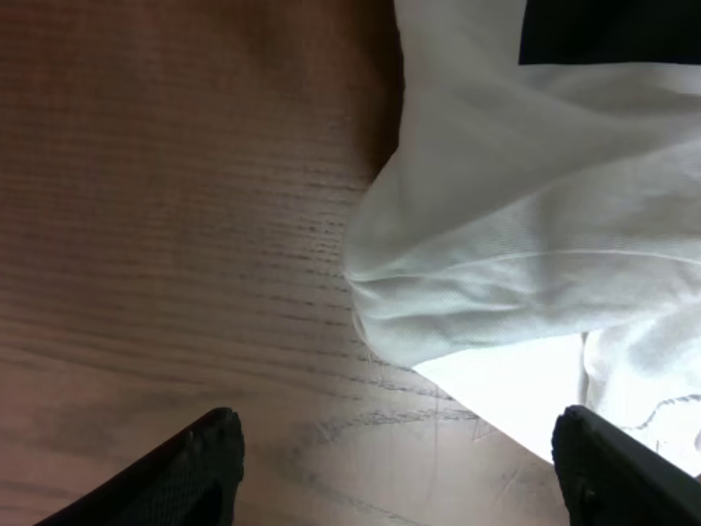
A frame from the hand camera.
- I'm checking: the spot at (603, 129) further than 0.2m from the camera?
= no
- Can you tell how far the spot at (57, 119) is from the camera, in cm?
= 17
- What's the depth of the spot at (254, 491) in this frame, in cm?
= 22
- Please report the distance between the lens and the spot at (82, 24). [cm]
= 15
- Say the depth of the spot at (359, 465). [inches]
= 8
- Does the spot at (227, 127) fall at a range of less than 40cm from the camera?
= yes
